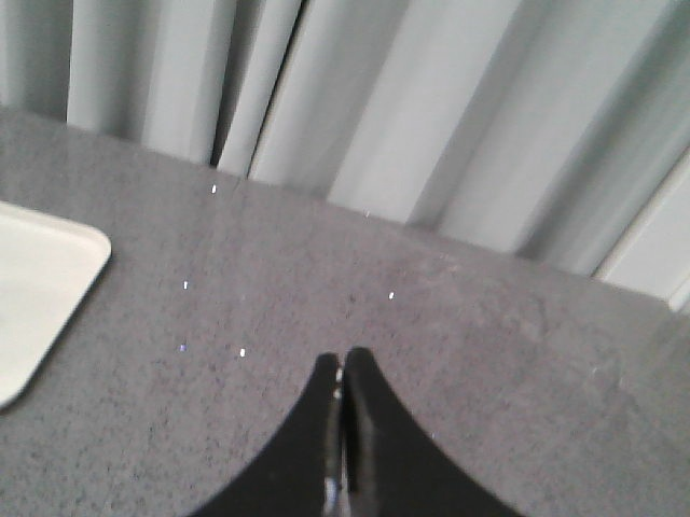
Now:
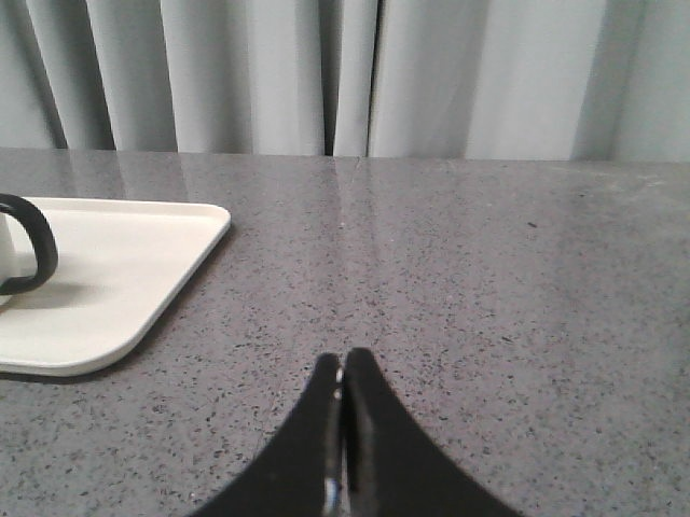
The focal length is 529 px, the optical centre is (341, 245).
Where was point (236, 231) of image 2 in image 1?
[114, 259]
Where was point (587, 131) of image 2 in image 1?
[423, 206]
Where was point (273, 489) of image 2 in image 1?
on the gripper
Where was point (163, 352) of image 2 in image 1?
[40, 399]
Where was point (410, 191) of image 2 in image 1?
[272, 236]
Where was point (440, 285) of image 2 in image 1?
[267, 356]
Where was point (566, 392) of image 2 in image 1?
hidden
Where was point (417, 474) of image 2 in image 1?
on the gripper
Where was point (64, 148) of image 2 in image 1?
out of view
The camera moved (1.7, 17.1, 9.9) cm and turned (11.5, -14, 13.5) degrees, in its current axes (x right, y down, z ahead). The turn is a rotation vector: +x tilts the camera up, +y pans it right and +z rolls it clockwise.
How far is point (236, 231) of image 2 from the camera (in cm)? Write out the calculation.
Match in image 1: (114, 259)
Lens distortion: small
With the camera's turn undone = (114, 259) rotated by (-11.5, 14, -13.5) degrees = (271, 399)
Parallax in y = 399 - 231 = 168 px
Pixels from centre = 399 - 245 = 154 px
Depth = (focal length * move down - pixels from centre * move ahead) / parallax = (529 * 17.1 - 154 * 9.9) / 168 = (9045.9 - 1524.6) / 168 = 7521.3 / 168 = 44.8 cm
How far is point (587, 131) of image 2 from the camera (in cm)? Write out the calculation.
Match in image 1: (423, 206)
Lens distortion: small
With the camera's turn undone = (423, 206) rotated by (-11.5, 14, -13.5) degrees = (563, 278)
Parallax in y = 278 - 131 = 147 px
Pixels from centre = 278 - 245 = 33 px
Depth = (focal length * move down - pixels from centre * move ahead) / parallax = (529 * 17.1 - 33 * 9.9) / 147 = (9045.9 - 326.7) / 147 = 8719.2 / 147 = 59.3 cm
